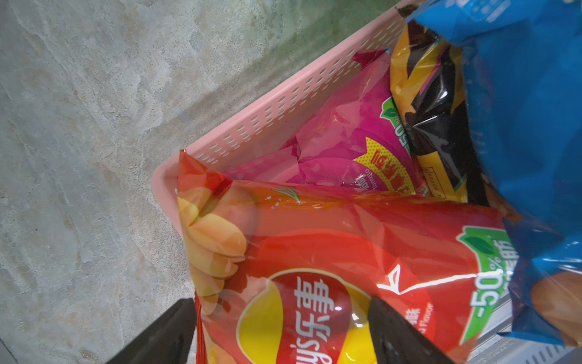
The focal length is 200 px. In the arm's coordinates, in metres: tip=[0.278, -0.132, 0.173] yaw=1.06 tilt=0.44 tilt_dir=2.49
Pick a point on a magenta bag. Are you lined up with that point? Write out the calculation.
Magenta bag: at (340, 148)
Spot straight below the gripper: (283, 305)
Offset right in the picture ≈ 0.049 m
Offset up in the picture ≈ 0.079 m
Picture right, in the arm's axes = (cos(yaw), sin(yaw)) = (cos(1.06), sin(1.06)) = (0.489, 0.872)
Picture up, in the arm's axes = (-sin(yaw), cos(yaw)) = (-0.872, 0.489)
Move = offset right × picture right + offset up × picture up = 0.049 × (0.489, 0.872) + 0.079 × (-0.872, 0.489) = (-0.045, 0.081) m
Target = tip + move = (0.278, -0.132) + (-0.045, 0.081) = (0.233, -0.051) m
Length of the move = √((-0.045)² + 0.081²) = 0.093 m
Lined up (within 0.02 m)? 0.093 ≥ 0.02, so no
